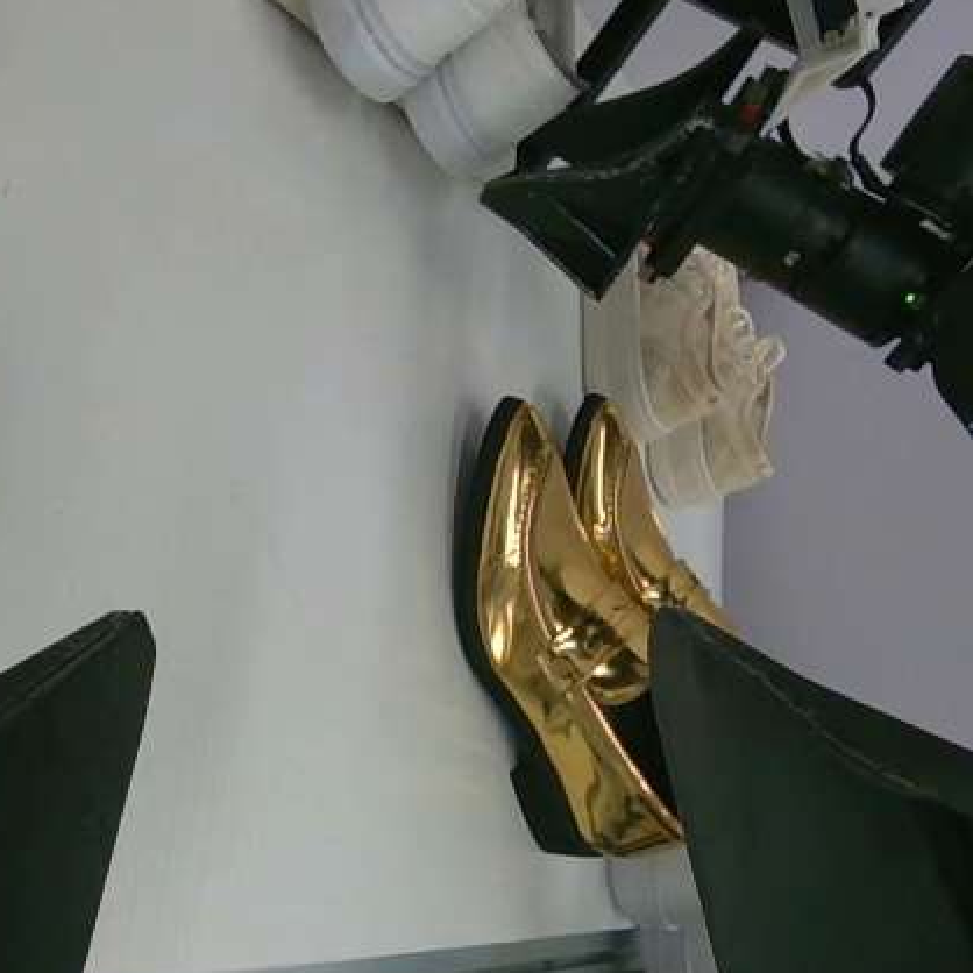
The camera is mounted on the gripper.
In the camera image, is the chunky white sneaker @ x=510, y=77 up or down from the sole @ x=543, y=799?
Up
If the goal is to move the gripper away from the sole, is the correct sideways direction left or right?
Left
Is the robot hand farther right than the chunky white sneaker?
No
